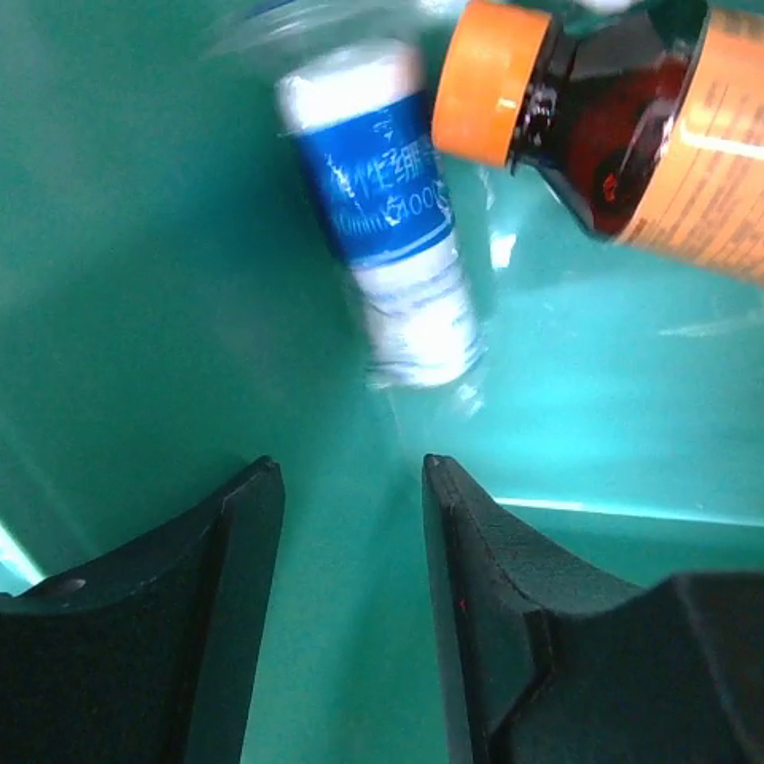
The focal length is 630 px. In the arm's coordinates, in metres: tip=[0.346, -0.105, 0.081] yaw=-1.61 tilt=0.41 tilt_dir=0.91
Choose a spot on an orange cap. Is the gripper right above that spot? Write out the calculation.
Orange cap: pixel (497, 38)
Spot straight below the gripper: (393, 391)
Offset right in the picture ≈ 0.021 m
Offset up in the picture ≈ 0.089 m
Picture right, in the arm's axes = (cos(yaw), sin(yaw)) = (cos(-1.61), sin(-1.61)) = (-0.039, -0.999)
Picture up, in the arm's axes = (-sin(yaw), cos(yaw)) = (0.999, -0.039)
Move = offset right * picture right + offset up * picture up = 0.021 * (-0.039, -0.999) + 0.089 * (0.999, -0.039) = (0.088, -0.024) m
New position = tip + move = (0.346, -0.105) + (0.088, -0.024) = (0.434, -0.129) m
Distance to move = sqrt(0.088^2 + (-0.024)^2) = 0.091 m
Lined up (within 0.02 m)? 0.091 >= 0.02, so no
